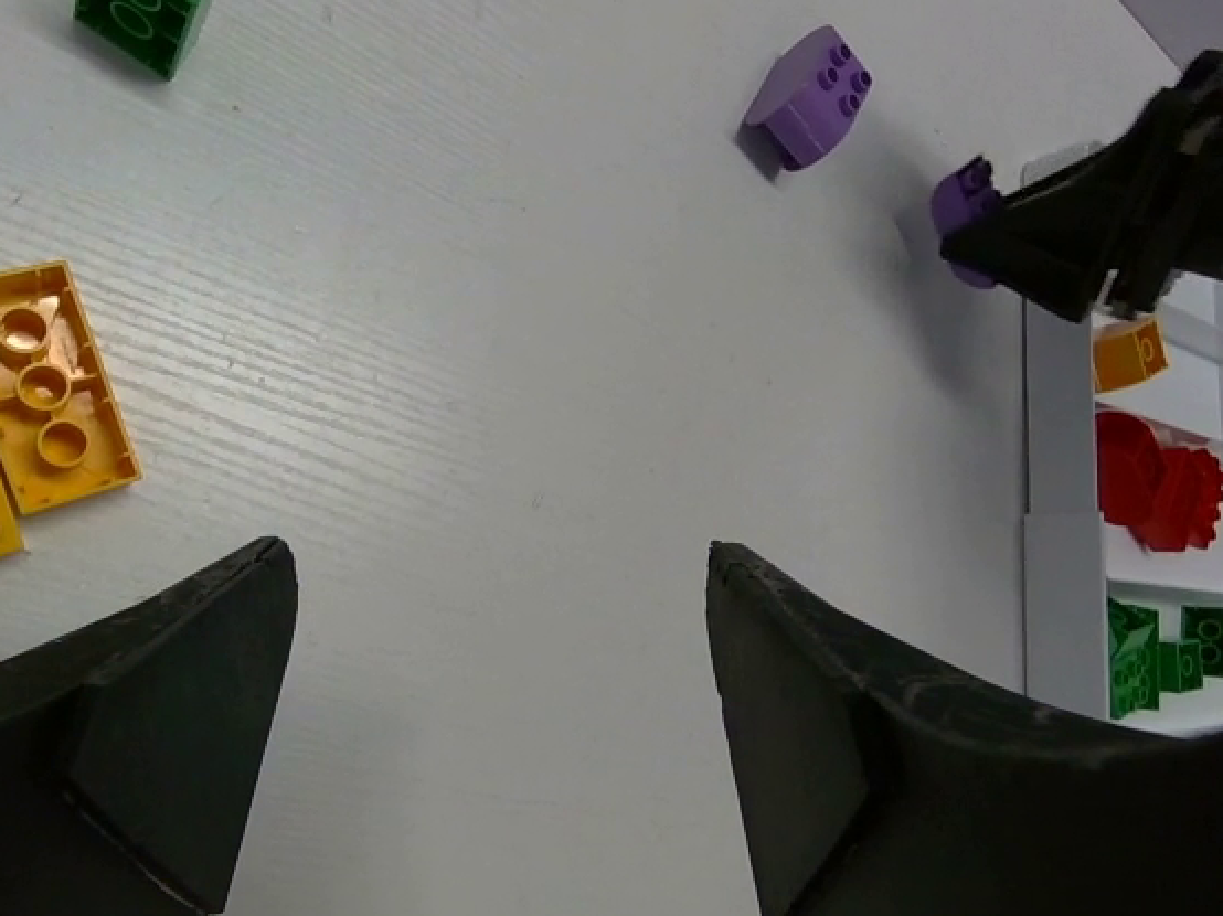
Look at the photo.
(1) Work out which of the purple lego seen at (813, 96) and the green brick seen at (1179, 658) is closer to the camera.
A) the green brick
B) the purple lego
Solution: B
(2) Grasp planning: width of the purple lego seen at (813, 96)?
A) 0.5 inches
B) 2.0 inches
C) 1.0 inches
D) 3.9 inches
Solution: B
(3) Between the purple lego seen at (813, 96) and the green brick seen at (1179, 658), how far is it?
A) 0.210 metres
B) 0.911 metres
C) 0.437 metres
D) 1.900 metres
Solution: C
